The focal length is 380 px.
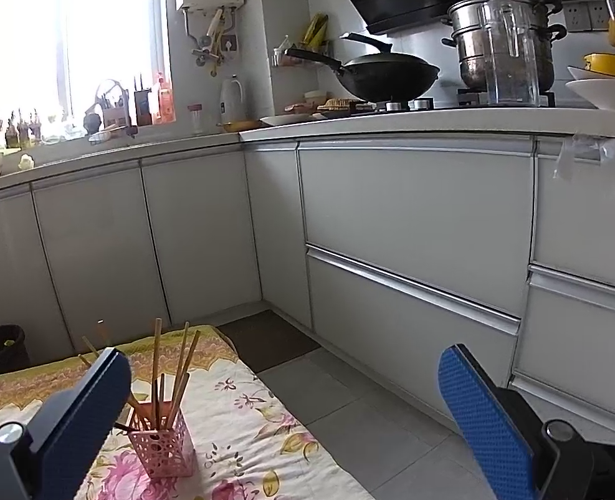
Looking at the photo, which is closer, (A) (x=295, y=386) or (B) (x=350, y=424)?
(B) (x=350, y=424)

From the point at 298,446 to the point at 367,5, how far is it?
4.676 ft

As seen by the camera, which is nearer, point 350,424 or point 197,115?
point 350,424

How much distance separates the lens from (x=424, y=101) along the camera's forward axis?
1.110 metres

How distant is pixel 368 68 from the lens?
3.312 feet

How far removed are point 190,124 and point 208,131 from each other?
9.9 cm

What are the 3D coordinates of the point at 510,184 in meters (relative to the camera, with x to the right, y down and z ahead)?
(0.347, -0.110, 0.584)

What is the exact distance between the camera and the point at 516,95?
62.4cm

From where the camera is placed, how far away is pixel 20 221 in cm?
102.1

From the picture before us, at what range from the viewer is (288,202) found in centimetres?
124.8

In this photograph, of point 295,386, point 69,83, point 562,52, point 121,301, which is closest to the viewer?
point 562,52

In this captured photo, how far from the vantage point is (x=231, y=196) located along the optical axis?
56.90 inches

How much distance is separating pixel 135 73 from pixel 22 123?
0.641 meters

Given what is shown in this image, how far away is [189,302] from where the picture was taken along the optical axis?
1.442 metres

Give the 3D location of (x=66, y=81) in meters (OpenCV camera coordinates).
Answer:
(-1.190, -0.841, 1.505)

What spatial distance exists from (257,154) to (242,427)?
0.996 metres

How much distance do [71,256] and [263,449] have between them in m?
1.010

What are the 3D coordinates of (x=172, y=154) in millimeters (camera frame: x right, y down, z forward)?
(-478, -341, 1285)

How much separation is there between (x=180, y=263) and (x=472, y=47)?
1.194 m

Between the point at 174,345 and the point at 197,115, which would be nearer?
the point at 174,345

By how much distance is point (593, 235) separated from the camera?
0.472 metres

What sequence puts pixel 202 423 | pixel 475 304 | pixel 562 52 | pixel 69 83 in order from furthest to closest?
pixel 69 83 > pixel 562 52 > pixel 475 304 > pixel 202 423

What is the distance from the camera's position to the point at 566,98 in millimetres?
830
